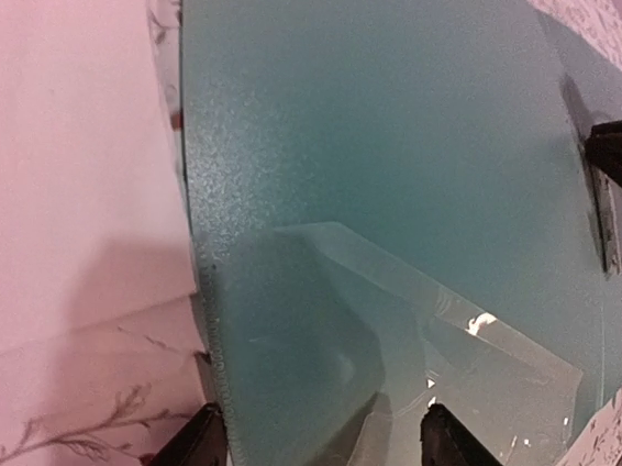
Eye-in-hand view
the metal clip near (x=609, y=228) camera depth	21.1 cm
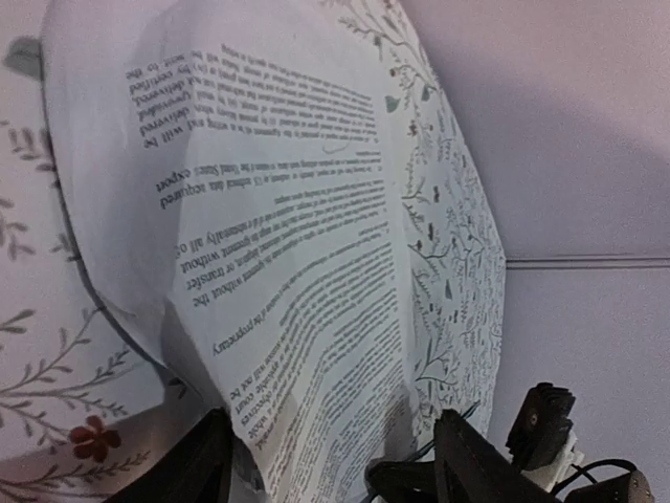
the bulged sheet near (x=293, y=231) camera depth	14.4 cm
